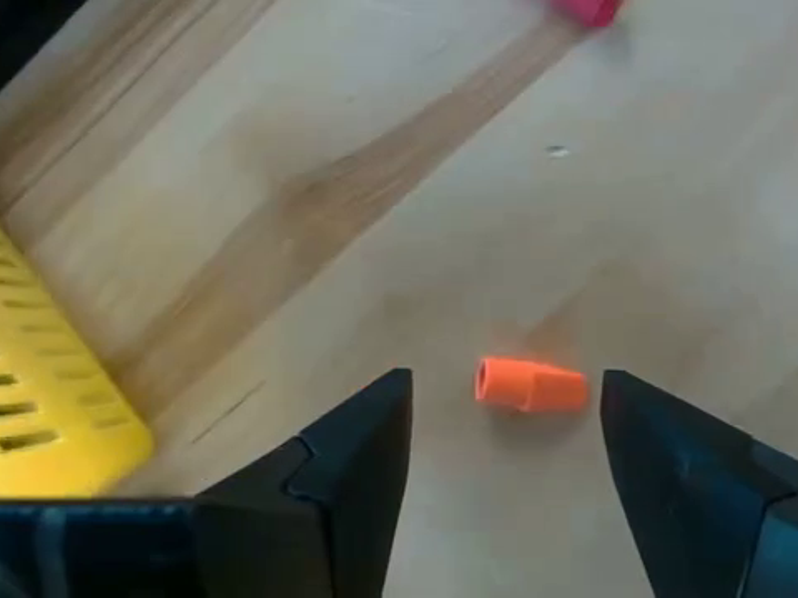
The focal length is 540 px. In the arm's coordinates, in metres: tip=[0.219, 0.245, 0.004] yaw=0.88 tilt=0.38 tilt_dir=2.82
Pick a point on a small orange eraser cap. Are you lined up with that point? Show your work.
Small orange eraser cap: at (531, 386)
Going straight down, the gripper lands at: (520, 387)
Error right in the picture ≈ 0.003 m
Error up in the picture ≈ 0.000 m
Picture right, in the arm's axes = (cos(yaw), sin(yaw)) = (cos(0.88), sin(0.88)) = (0.637, 0.771)
Picture up, in the arm's axes = (-sin(yaw), cos(yaw)) = (-0.771, 0.637)
Move = error right × picture right + error up × picture up = 0.003 × (0.637, 0.771) + 0.000 × (-0.771, 0.637) = (0.002, 0.002) m
New position = tip + move = (0.219, 0.245) + (0.002, 0.002) = (0.221, 0.247) m
Distance to move = √(0.002² + 0.002²) = 0.003 m
Lined up (within 0.02 m)? 0.003 < 0.02, so yes
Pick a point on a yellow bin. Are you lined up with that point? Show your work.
Yellow bin: at (7, 356)
Going straight down, the gripper lands at: (520, 387)
Error right in the picture ≈ -0.114 m
Error up in the picture ≈ 0.008 m
Picture right, in the arm's axes = (cos(yaw), sin(yaw)) = (cos(0.88), sin(0.88)) = (0.637, 0.771)
Picture up, in the arm's axes = (-sin(yaw), cos(yaw)) = (-0.771, 0.637)
Move = error right × picture right + error up × picture up = -0.114 × (0.637, 0.771) + 0.008 × (-0.771, 0.637) = (-0.079, -0.083) m
New position = tip + move = (0.219, 0.245) + (-0.079, -0.083) = (0.140, 0.162) m
Distance to move = √((-0.079)² + (-0.083)²) = 0.115 m
Lined up (within 0.02 m)? 0.115 ≥ 0.02, so no
